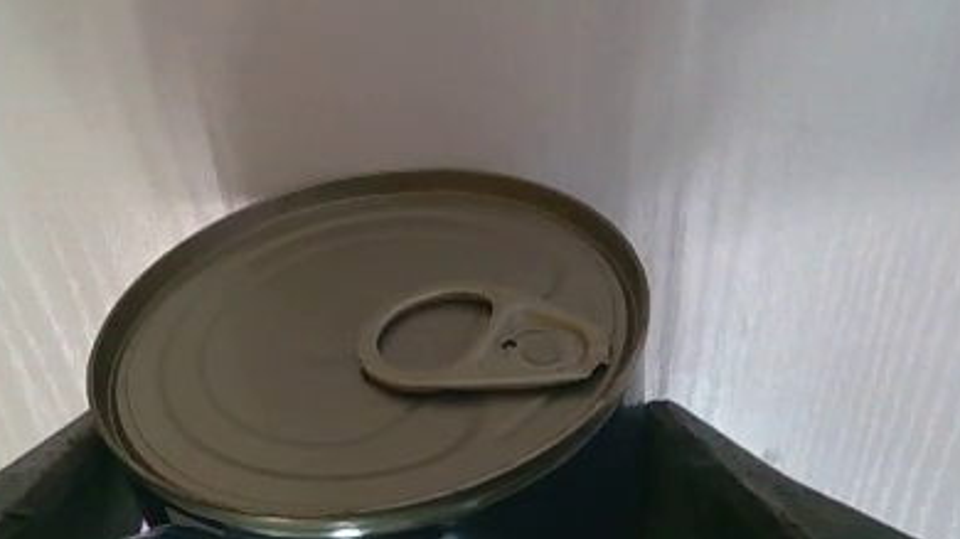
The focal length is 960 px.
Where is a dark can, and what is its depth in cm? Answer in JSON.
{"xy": [363, 390], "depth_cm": 12.2}
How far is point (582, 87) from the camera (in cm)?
14.8
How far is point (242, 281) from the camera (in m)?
0.14
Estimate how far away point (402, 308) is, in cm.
13.0
